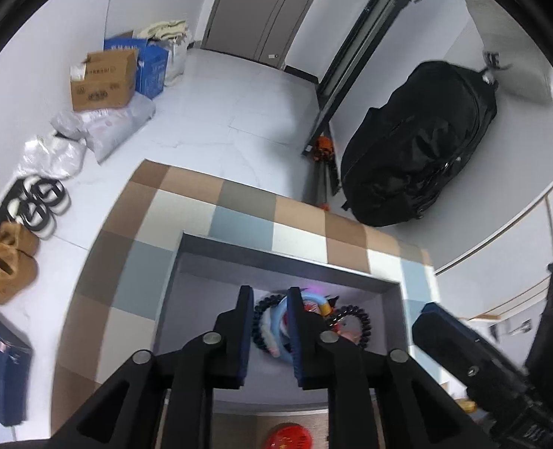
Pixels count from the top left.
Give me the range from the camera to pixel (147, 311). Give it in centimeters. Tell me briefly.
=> From the viewpoint of this photo, pixel (147, 311) is 14.4 centimetres away.
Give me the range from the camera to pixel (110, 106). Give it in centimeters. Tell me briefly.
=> From the viewpoint of this photo, pixel (110, 106) is 62.8 centimetres away.
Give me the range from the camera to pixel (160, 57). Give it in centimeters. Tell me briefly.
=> From the viewpoint of this photo, pixel (160, 57) is 78.1 centimetres away.
